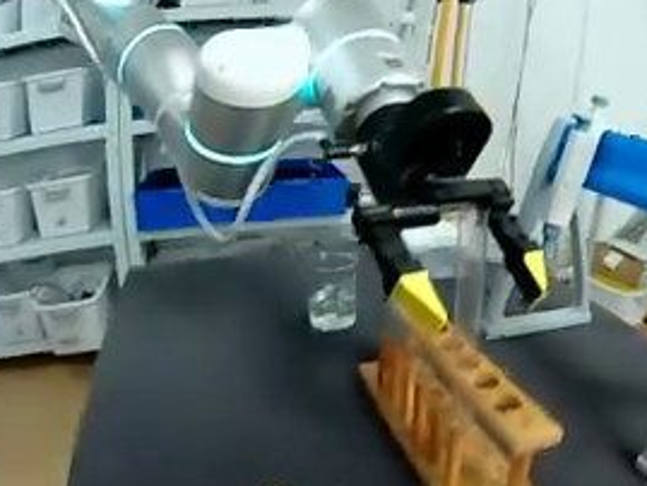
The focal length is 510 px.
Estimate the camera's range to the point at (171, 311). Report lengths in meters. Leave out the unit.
0.696
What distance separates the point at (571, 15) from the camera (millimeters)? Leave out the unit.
2592
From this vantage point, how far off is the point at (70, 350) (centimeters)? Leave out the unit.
190.9
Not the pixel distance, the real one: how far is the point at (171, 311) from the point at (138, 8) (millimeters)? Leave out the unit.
420
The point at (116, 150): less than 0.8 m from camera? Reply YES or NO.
NO
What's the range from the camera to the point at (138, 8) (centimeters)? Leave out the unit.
61.5
